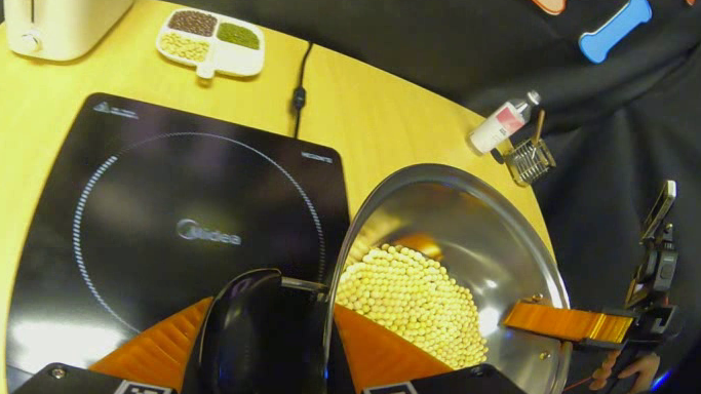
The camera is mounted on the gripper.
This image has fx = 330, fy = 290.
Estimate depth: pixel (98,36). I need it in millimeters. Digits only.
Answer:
266
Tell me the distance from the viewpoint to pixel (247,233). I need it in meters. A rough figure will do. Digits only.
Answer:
0.24
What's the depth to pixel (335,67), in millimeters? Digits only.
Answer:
525
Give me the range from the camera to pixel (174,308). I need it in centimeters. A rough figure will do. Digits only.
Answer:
18
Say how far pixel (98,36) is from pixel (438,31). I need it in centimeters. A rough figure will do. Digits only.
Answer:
56
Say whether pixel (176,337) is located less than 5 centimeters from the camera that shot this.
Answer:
No
